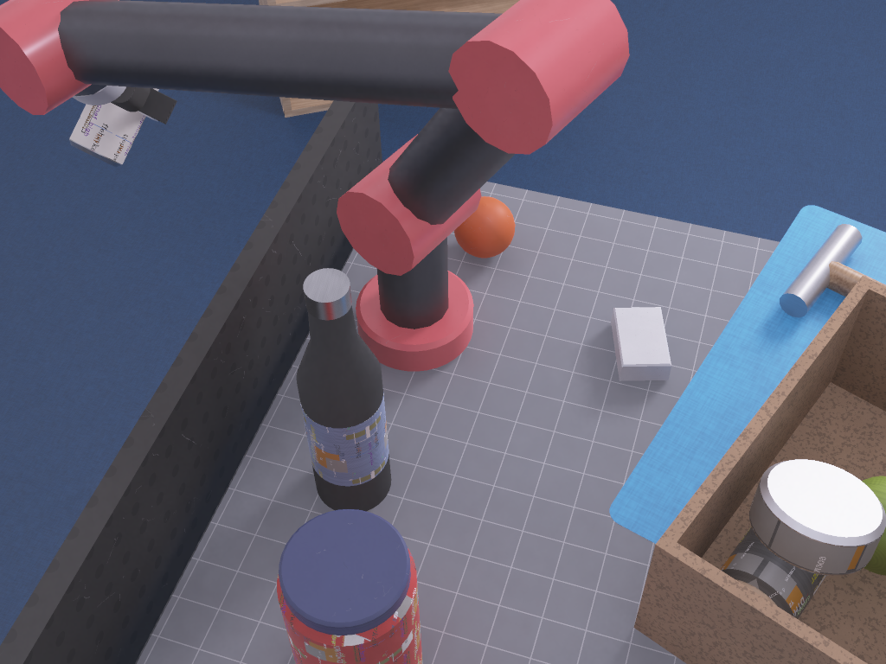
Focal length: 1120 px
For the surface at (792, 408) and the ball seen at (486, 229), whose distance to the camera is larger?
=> Looks like the ball seen at (486, 229).
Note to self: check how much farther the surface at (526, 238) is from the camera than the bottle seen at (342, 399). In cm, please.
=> The gap is 30.2 centimetres.
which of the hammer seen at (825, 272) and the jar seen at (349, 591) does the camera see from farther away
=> The hammer, I'd say.
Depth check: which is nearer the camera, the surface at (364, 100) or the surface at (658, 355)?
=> The nearer one is the surface at (364, 100).
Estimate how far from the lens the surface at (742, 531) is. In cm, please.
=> 85.4 centimetres.
